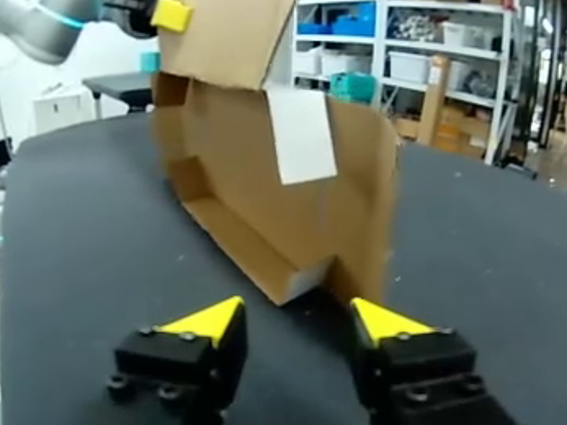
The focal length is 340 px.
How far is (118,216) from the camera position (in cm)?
33.2

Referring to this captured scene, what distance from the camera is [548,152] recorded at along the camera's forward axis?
3.345 meters

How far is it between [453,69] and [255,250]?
8.620 feet

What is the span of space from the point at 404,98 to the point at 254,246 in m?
3.003

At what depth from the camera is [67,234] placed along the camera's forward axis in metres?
0.292

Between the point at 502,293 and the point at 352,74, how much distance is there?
9.454ft

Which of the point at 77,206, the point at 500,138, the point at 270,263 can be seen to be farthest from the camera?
the point at 500,138

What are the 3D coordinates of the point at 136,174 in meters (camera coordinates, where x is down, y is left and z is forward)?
(-0.049, 0.204, 0.442)

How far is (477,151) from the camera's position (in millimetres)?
2396

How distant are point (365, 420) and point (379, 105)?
10.193ft

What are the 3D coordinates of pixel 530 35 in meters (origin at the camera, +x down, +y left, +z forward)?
(-1.348, -1.983, 1.929)

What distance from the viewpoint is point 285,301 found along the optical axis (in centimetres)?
23.1

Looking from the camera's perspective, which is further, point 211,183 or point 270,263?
point 211,183

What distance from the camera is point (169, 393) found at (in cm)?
6.7

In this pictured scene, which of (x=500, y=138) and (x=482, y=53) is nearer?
(x=482, y=53)

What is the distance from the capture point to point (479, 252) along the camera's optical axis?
0.289 meters

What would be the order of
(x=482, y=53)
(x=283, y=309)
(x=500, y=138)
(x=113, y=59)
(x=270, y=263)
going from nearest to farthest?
(x=283, y=309) < (x=270, y=263) < (x=482, y=53) < (x=500, y=138) < (x=113, y=59)

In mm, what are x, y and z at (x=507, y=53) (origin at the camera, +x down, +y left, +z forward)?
(-1093, -1614, 1871)

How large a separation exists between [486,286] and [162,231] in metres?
0.294

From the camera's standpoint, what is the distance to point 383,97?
2.948 meters

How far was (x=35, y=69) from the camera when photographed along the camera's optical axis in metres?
2.151

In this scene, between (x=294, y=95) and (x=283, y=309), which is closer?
(x=294, y=95)

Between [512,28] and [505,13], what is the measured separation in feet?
0.606
